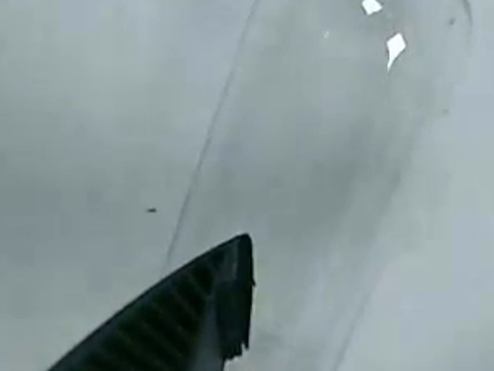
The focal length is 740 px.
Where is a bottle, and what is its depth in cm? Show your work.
Pixel: (355, 41)
Endpoints: (223, 97), (401, 172)
Apparent size = √((401 − 223)² + (172 − 97)²) = 193 px
True size ≈ 4.6 cm
Distance from the camera = focal length × true size / apparent size = 740 × 4.6 / 193 = 17.6 cm
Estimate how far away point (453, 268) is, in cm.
18.2
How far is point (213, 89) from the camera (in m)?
0.17
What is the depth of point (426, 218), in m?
0.18
